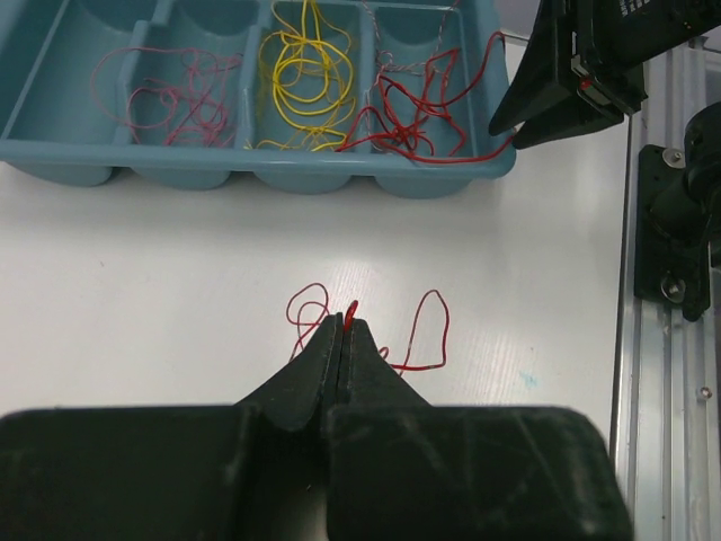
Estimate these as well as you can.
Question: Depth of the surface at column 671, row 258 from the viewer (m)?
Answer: 0.440

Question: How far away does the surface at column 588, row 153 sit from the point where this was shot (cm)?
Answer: 51.2

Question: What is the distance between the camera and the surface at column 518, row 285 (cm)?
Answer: 43.9

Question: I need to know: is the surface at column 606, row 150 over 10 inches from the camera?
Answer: yes

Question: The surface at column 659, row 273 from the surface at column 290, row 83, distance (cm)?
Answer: 44.8

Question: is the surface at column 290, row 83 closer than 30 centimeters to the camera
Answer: no

